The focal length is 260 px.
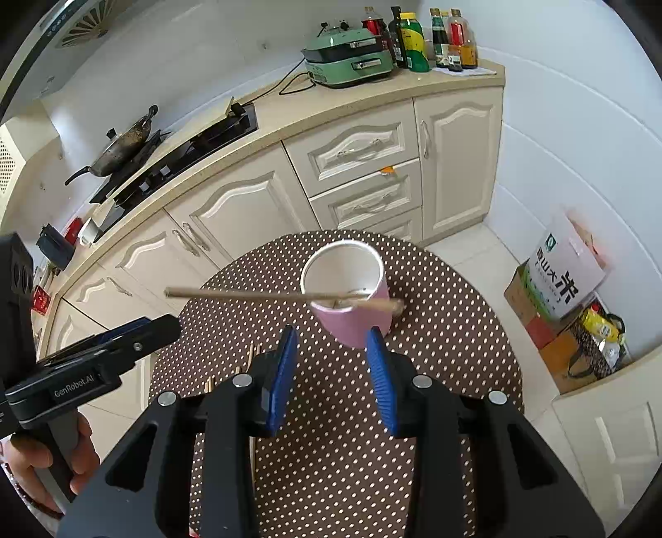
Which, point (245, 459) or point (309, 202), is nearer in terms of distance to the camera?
point (245, 459)

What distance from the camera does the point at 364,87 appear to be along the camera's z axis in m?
0.621

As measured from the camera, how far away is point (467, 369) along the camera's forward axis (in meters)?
0.244

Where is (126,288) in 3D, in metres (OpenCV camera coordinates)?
(-0.820, 0.076, 0.787)

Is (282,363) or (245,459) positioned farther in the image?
(282,363)

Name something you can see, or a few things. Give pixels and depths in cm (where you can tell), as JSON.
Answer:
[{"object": "rice bag", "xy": [559, 273]}, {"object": "green appliance", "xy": [348, 58], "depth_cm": 56.3}, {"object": "wok", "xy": [120, 149]}, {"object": "round dotted table", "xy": [435, 331], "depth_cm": 28.3}, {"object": "pink cup", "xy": [356, 327], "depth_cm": 24.2}]

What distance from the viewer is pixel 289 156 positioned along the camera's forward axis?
2.131 feet

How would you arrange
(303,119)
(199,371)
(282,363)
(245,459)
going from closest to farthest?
1. (245,459)
2. (282,363)
3. (199,371)
4. (303,119)

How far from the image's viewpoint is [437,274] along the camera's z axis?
32.5cm

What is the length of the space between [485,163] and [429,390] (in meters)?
1.085

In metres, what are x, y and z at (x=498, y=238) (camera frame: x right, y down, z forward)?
(0.858, -0.156, 1.086)

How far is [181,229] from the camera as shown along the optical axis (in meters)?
0.701

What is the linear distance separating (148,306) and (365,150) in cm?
105.2

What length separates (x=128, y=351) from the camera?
104mm

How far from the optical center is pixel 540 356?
726 millimetres

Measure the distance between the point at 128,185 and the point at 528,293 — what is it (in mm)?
1461

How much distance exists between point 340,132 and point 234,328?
569mm

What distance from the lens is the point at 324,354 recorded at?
1.010 feet
